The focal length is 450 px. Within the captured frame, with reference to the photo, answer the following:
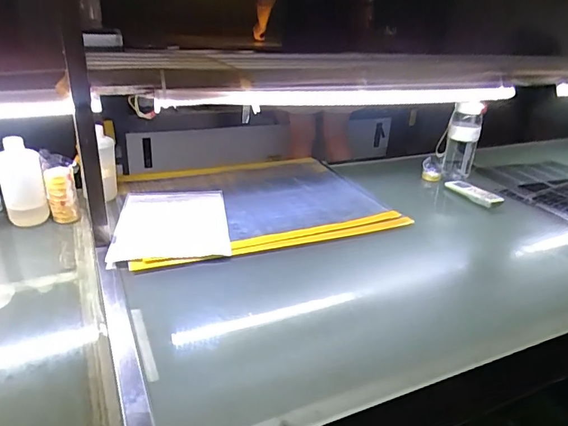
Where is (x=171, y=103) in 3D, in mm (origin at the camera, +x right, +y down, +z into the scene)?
(-191, -186, 763)

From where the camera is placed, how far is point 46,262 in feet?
2.646

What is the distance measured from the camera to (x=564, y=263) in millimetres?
920

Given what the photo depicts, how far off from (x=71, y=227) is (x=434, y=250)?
2.661 feet

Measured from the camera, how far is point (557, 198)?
1190 millimetres

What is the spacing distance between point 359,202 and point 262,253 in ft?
1.067

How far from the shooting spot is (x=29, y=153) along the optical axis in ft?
2.641

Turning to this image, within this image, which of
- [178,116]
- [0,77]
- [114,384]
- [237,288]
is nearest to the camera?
[114,384]

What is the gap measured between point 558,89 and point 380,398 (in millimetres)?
1093

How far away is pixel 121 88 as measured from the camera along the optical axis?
71.5 centimetres

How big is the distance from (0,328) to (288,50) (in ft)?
2.557

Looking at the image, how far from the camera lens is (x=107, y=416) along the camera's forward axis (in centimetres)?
49.8

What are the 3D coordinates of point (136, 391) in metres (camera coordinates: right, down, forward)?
(-0.174, 0.211, 0.529)

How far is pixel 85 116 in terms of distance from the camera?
0.735 m

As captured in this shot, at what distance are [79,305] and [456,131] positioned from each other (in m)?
1.026

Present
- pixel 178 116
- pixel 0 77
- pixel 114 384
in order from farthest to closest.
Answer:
pixel 178 116, pixel 0 77, pixel 114 384

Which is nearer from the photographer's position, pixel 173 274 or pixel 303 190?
pixel 173 274

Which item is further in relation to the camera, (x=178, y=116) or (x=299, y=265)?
(x=178, y=116)

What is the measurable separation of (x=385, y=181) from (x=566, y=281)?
536 millimetres

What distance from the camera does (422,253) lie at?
1.078 meters

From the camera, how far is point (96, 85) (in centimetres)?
69.7

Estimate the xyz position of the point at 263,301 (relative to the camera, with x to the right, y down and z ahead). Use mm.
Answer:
(-44, 191, 965)

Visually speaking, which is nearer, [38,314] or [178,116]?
[38,314]
